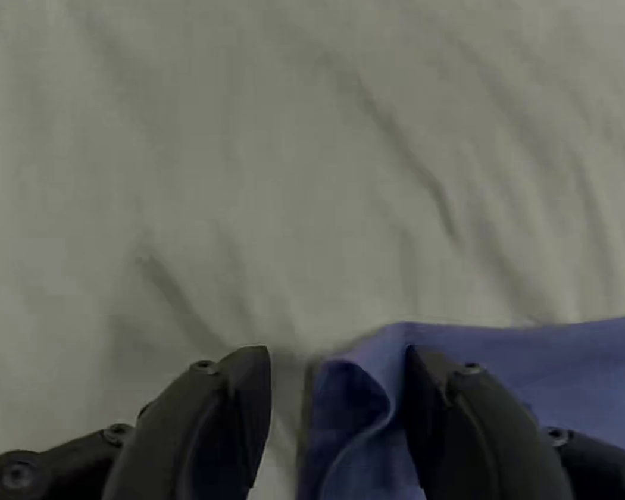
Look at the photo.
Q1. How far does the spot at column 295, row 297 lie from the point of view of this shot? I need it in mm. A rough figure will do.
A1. 117

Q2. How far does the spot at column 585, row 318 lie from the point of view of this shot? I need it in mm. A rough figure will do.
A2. 116

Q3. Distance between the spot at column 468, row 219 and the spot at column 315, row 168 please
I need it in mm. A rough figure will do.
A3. 63

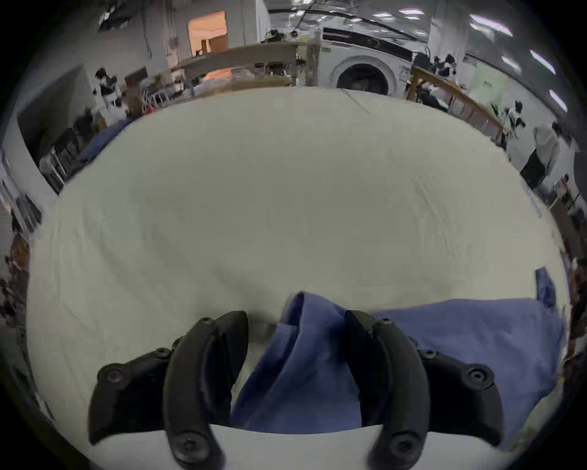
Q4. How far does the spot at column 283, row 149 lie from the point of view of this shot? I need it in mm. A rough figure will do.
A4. 237

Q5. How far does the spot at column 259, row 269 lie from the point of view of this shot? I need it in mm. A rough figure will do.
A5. 148

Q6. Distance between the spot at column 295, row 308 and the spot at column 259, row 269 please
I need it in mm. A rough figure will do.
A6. 46

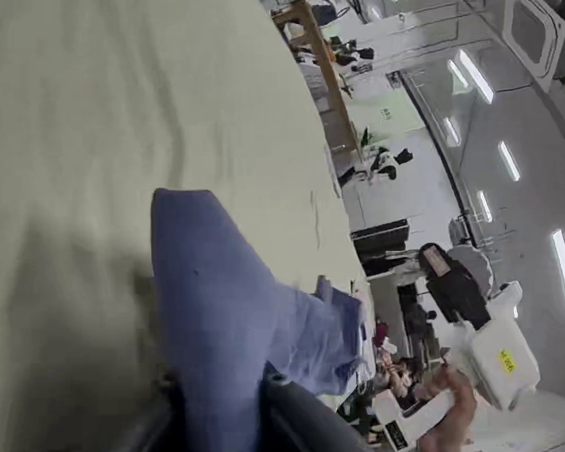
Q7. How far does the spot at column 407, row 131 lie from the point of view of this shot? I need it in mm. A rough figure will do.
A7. 5091

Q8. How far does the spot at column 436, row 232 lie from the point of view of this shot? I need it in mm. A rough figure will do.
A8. 5353

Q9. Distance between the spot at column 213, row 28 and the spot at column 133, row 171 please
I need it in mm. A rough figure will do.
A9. 266

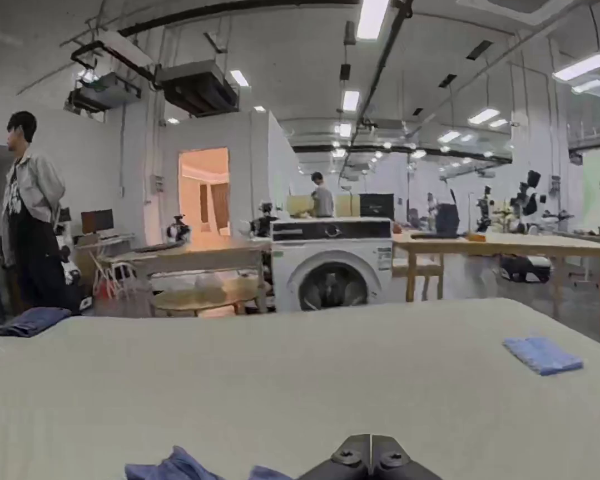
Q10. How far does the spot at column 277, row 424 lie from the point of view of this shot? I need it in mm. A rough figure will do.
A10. 437

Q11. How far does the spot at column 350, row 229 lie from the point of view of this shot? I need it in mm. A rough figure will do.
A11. 1507

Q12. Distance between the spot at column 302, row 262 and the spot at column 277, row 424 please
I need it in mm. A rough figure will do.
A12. 1110

